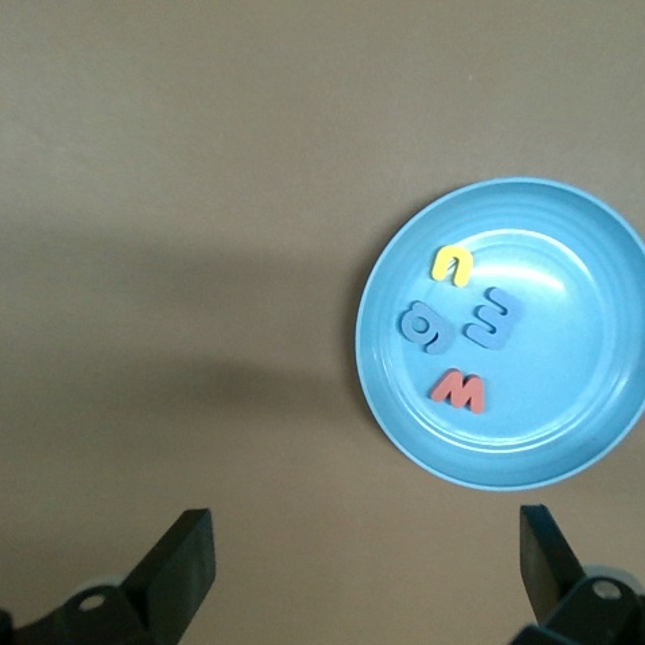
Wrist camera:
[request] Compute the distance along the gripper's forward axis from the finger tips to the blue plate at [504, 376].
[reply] Around 18.3 cm forward.
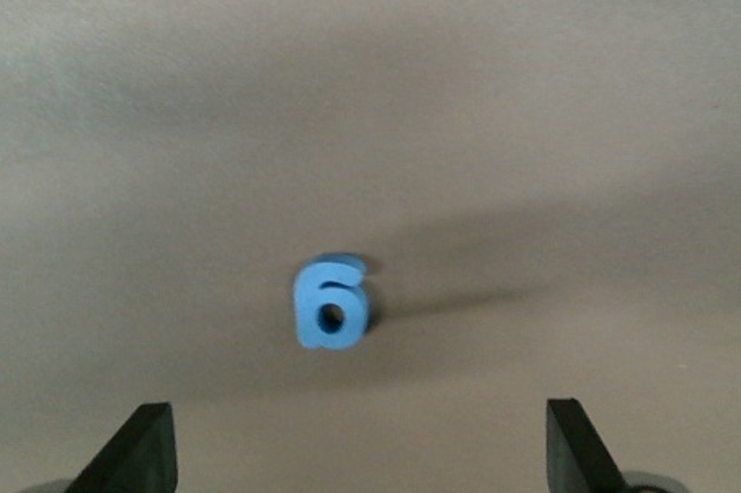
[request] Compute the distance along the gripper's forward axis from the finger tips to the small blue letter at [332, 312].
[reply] Around 5.9 cm forward.
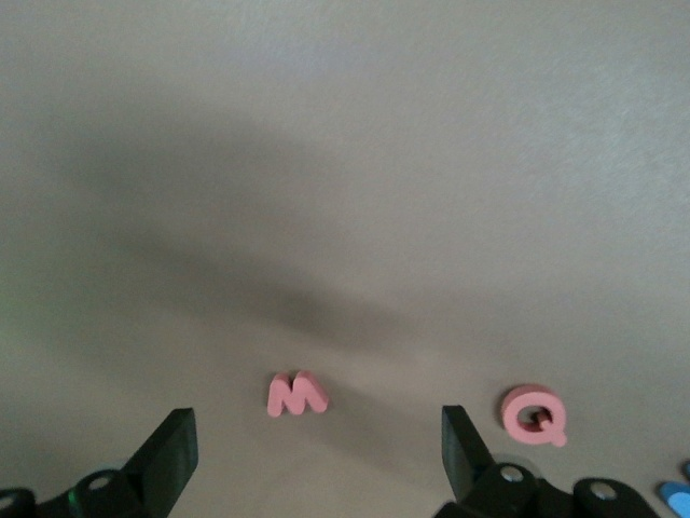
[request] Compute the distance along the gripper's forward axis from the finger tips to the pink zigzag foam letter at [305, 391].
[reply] Around 7.4 cm forward.
